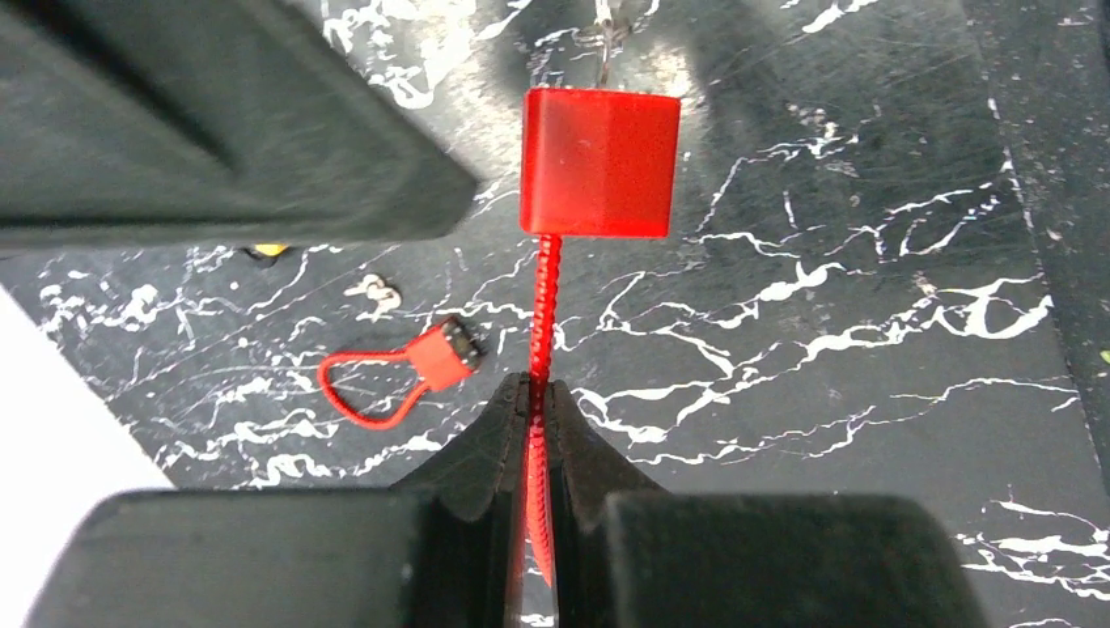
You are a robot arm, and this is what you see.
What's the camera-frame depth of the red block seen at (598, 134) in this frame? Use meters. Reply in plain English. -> In this image, the depth of the red block seen at (598, 134) is roughly 0.118 m.
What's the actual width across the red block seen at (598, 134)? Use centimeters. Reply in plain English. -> To fit around the red block seen at (598, 134), the fingers should spread 3.2 cm.
